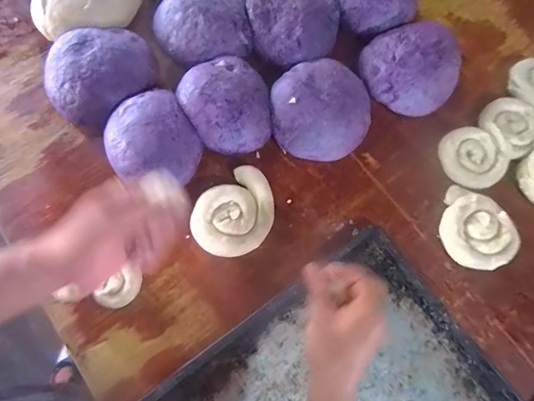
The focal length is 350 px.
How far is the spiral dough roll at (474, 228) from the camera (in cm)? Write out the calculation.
Opposite edges: (479, 193), (479, 269)
Actual size ≈ 11.3 cm
Size in the image = 269 - 193 = 76 px
Distance = focal length · actual size / size in the image = 350 · 11.3 / 76 = 52.0 cm
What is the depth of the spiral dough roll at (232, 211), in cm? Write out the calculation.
Opposite edges: (236, 168), (235, 257)
Actual size ≈ 13.2 cm
Size in the image = √((236 - 235)² + (257 - 168)²) = 89 px
Distance = focal length · actual size / size in the image = 350 · 13.2 / 89 = 51.9 cm
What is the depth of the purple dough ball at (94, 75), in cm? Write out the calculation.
Opposite edges: (43, 78), (159, 78)
Actual size ≈ 18.5 cm
Size in the image = 159 - 43 = 116 px
Distance = focal length · actual size / size in the image = 350 · 18.5 / 116 = 55.8 cm
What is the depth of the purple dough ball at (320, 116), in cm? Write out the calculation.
Opposite edges: (322, 58), (322, 162)
Actual size ≈ 16.3 cm
Size in the image = 162 - 58 = 104 px
Distance = focal length · actual size / size in the image = 350 · 16.3 / 104 = 54.9 cm
